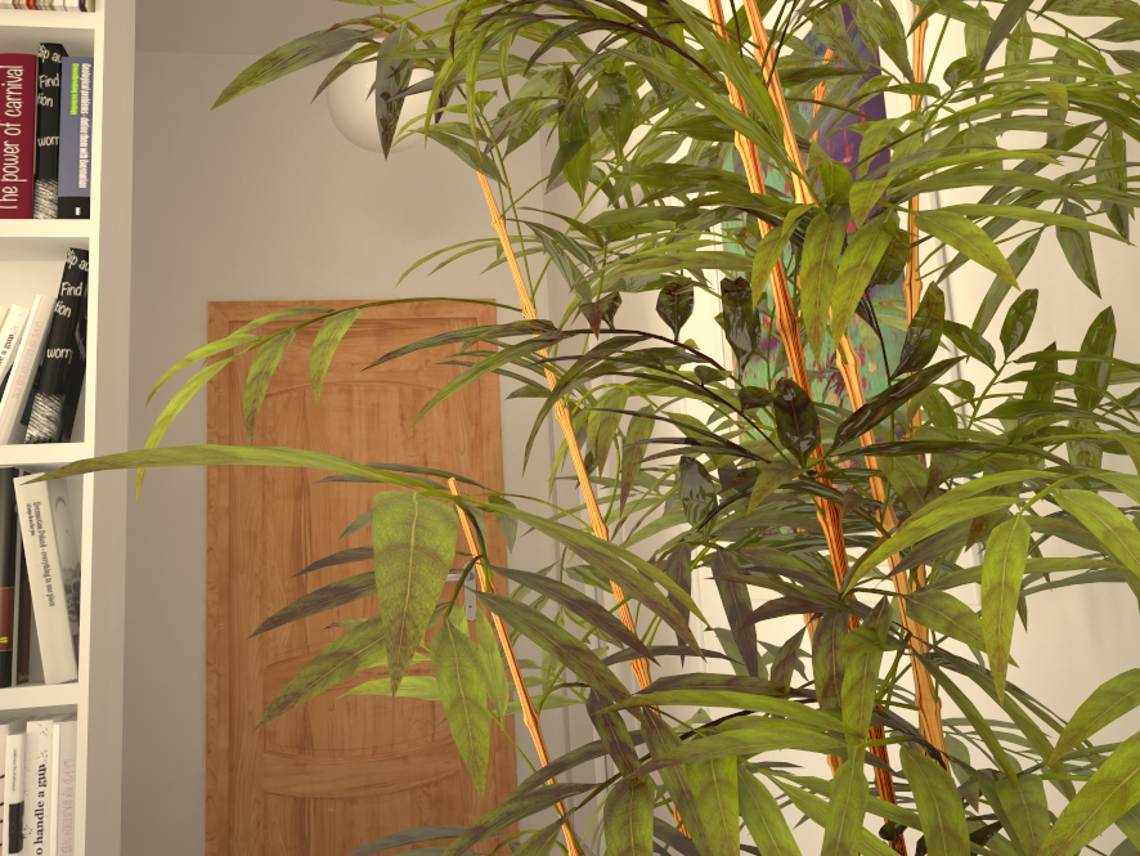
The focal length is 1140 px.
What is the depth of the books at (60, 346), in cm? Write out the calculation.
Endpoints: (87, 251), (46, 442)
Real span ≈ 32.0 cm
Span in pixels = √((87 - 46)² + (442 - 251)²) = 195 px
Depth = focal length · real span / span in pixels = 1140 · 32.0 / 195 = 187.1 cm
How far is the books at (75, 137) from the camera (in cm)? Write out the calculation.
Endpoints: (77, 57), (73, 217)
Real span ≈ 27.3 cm
Span in pixels = √((77 - 73)² + (217 - 57)²) = 160 px
Depth = focal length · real span / span in pixels = 1140 · 27.3 / 160 = 194.5 cm
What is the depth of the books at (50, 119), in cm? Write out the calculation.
Endpoints: (53, 43), (42, 218)
Real span ≈ 29.8 cm
Span in pixels = √((53 - 42)² + (218 - 43)²) = 175 px
Depth = focal length · real span / span in pixels = 1140 · 29.8 / 175 = 194.1 cm
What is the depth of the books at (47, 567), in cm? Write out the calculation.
Endpoints: (38, 474), (71, 681)
Real span ≈ 33.4 cm
Span in pixels = √((71 - 38)² + (681 - 474)²) = 210 px
Depth = focal length · real span / span in pixels = 1140 · 33.4 / 210 = 181.3 cm
